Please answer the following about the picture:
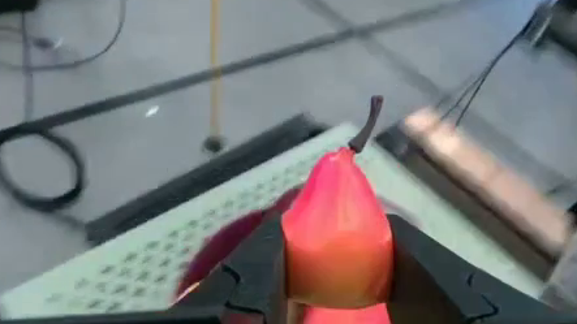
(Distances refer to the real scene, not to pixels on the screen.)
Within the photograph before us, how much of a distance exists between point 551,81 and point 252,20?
2.090 m

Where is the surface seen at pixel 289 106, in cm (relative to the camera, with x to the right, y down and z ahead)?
(0.7, -26.1, 196.1)

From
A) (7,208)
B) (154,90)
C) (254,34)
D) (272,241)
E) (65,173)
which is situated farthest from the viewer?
(254,34)

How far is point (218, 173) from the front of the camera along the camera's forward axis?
2.896 ft

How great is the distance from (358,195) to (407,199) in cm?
29.2

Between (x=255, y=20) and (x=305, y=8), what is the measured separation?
0.409m

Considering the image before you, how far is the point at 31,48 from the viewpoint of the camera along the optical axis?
1825mm

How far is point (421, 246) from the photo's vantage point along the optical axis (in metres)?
0.085

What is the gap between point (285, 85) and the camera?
6.776 feet

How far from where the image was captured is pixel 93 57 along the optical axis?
1.878m

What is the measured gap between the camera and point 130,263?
266 mm

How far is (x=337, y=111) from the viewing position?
201.6cm

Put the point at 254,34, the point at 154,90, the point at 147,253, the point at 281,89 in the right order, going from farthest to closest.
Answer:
1. the point at 254,34
2. the point at 281,89
3. the point at 154,90
4. the point at 147,253

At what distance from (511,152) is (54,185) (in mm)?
2093

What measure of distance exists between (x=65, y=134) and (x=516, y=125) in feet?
7.448

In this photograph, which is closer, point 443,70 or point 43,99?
point 43,99

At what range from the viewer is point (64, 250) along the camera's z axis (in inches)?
49.77

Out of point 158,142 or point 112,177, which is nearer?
point 112,177

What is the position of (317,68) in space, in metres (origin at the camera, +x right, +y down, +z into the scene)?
(0.152, -0.496, 2.224)

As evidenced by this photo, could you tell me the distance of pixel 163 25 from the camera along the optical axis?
2.180 meters

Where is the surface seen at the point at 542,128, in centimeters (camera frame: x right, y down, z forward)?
(147.7, -19.7, 240.5)

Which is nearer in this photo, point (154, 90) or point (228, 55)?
point (154, 90)

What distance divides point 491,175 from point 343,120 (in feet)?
4.397
